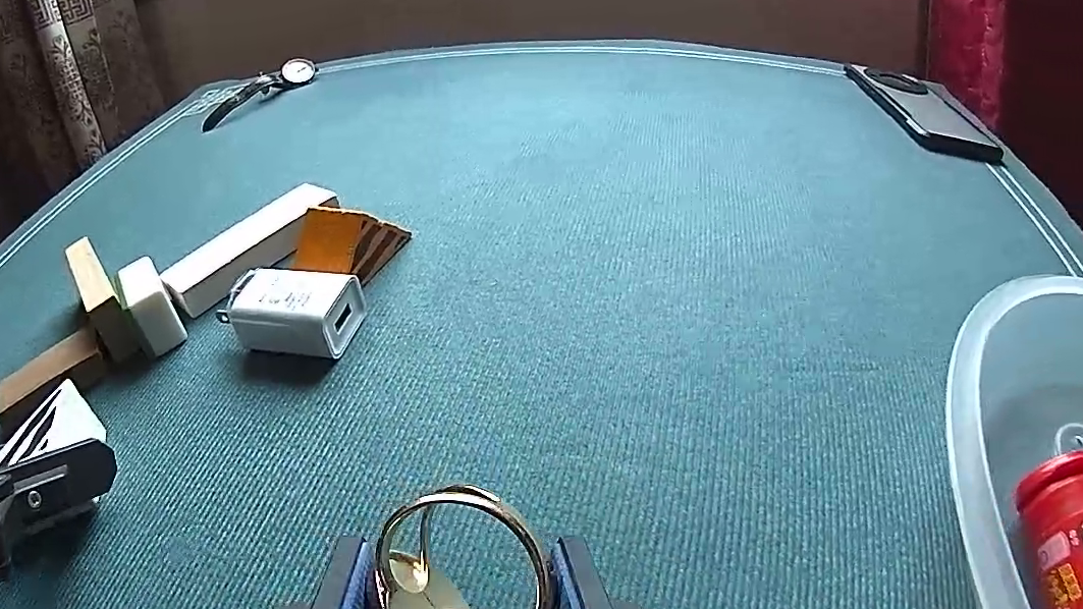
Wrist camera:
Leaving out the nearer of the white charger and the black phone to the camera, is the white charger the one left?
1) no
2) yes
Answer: 1) no
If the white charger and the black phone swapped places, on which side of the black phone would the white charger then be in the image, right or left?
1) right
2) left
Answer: 1) right
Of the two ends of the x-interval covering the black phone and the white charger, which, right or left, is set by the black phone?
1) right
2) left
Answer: 1) right
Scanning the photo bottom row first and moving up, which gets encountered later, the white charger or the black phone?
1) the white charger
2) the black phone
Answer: 2) the black phone
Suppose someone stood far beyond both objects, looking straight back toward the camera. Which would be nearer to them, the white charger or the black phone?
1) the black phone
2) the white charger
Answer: 1) the black phone
